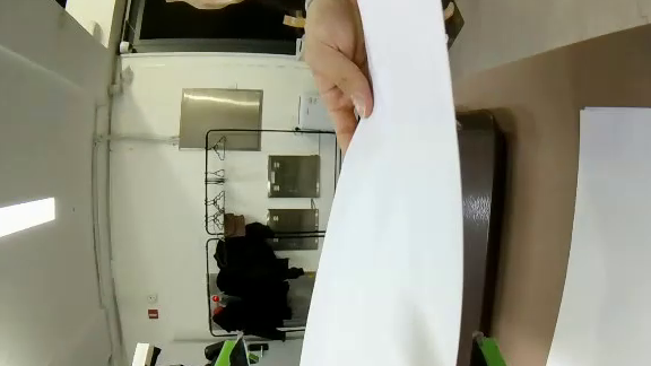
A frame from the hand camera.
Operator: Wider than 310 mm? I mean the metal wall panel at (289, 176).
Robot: Yes
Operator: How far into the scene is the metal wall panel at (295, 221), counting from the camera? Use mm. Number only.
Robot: 4254
